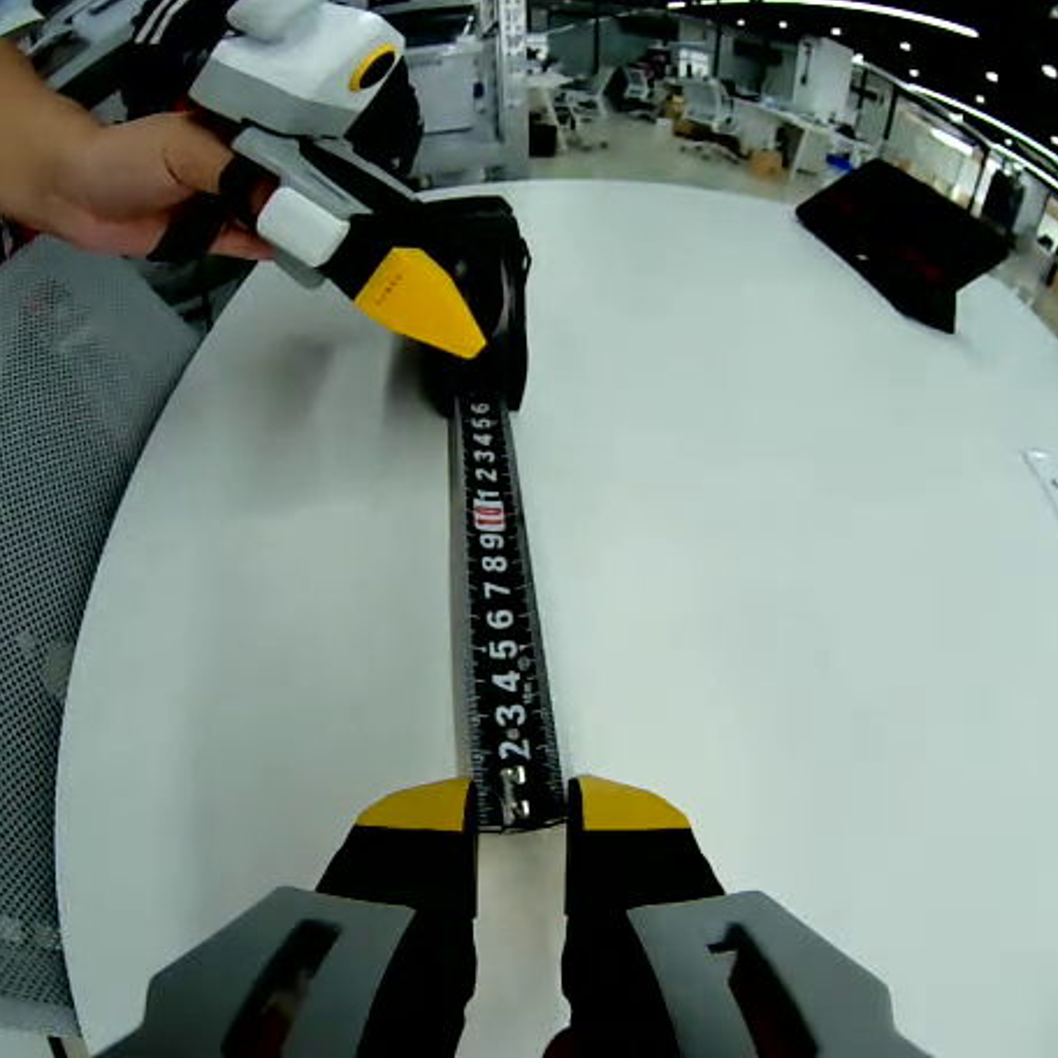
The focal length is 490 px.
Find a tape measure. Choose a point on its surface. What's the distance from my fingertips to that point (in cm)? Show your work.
Where the fingertips would meet: pixel (538, 760), depth ≈ 12.5 cm
Tape measure: pixel (509, 708), depth ≈ 12.1 cm
Ahead = object depth − fingertip depth = 12.1 − 12.5 = -0.4 cm
Right of the fingertips ≈ -0.8 cm
Down from the fingertips ≈ -1.7 cm
Straight-line distance = √(ahead² + right² + down²) = √((-0.4)² + (-0.8)² + (-1.7)²) = 1.9 cm
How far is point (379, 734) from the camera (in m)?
0.14
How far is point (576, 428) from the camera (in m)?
0.21
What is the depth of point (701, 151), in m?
3.04
